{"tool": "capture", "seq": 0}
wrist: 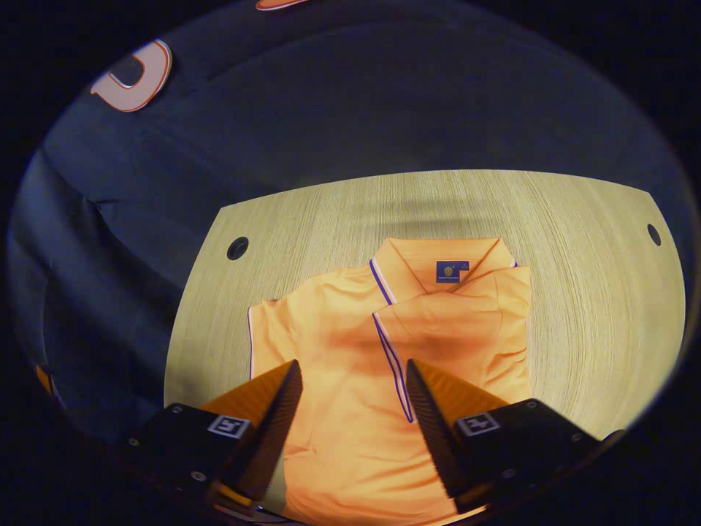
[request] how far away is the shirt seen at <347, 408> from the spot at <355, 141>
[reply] 16.4 inches
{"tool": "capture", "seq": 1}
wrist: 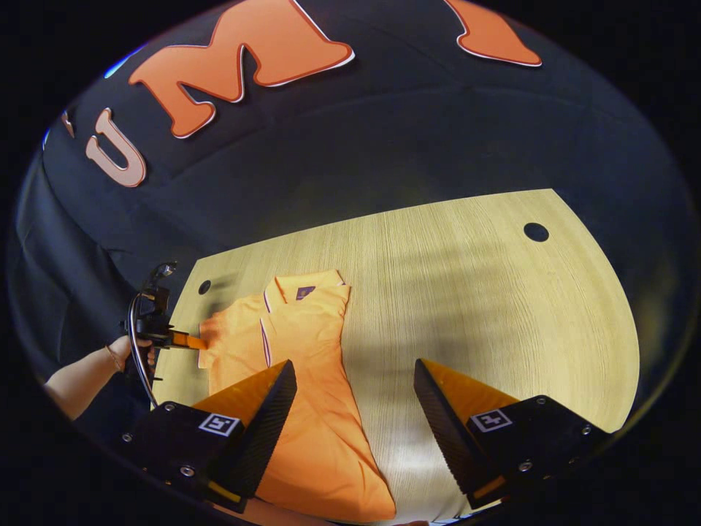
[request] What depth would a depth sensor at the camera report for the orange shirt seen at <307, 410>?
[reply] 11.1 inches
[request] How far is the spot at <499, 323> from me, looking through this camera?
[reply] 11.2 inches
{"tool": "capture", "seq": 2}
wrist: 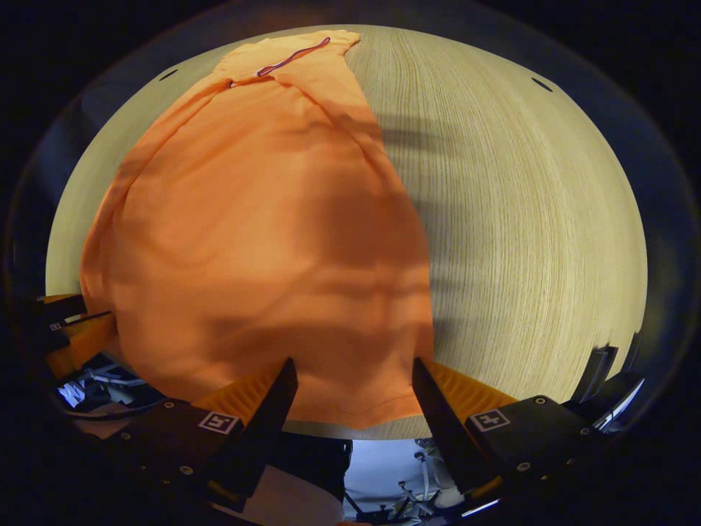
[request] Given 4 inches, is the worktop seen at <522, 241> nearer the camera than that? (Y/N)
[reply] N
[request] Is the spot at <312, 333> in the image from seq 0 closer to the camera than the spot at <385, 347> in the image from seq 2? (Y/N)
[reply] N
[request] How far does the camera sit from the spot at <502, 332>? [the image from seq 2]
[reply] 5.3 inches
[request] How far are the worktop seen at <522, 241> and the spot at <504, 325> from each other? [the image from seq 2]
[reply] 2.8 inches
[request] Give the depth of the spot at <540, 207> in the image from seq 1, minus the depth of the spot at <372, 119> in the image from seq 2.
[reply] 9.1 inches
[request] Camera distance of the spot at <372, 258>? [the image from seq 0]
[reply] 12.3 inches
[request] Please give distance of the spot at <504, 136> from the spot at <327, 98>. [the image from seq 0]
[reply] 10.5 inches
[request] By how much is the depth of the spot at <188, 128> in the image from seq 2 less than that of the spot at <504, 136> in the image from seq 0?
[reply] 4.3 inches
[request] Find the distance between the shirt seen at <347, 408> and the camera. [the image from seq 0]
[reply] 8.5 inches
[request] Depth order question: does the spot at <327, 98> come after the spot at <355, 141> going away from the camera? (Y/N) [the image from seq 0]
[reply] N
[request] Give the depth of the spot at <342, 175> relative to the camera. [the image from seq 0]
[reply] 16.4 inches
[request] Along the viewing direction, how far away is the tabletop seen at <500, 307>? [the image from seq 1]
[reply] 11.8 inches
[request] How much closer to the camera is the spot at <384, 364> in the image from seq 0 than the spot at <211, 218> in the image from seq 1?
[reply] 12.2 inches
